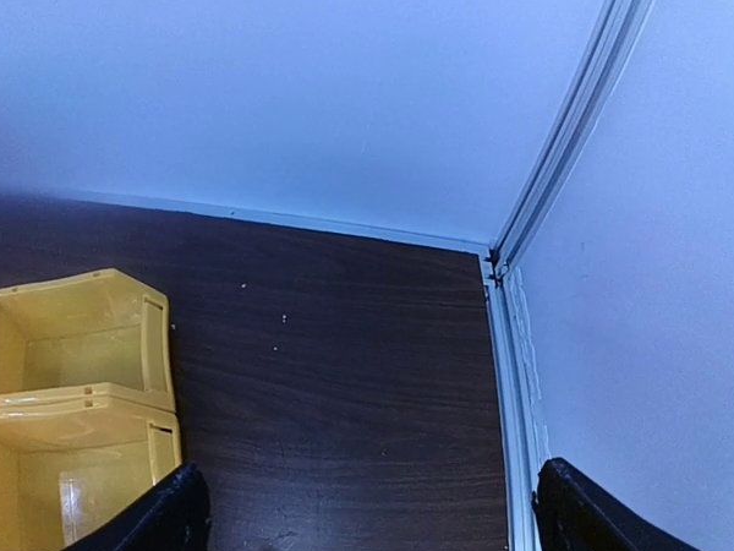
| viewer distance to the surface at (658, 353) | 24.3 centimeters. |
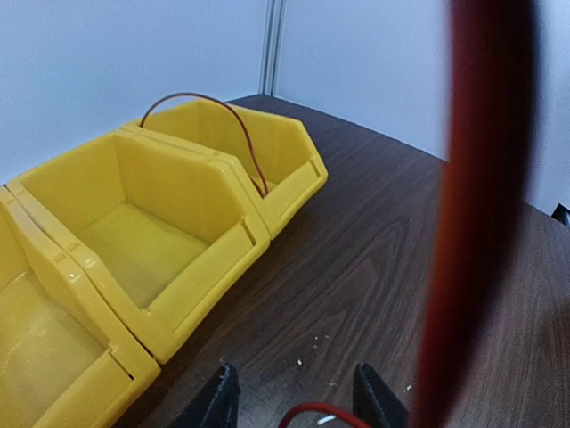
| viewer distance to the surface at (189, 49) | 47.7 centimeters. |
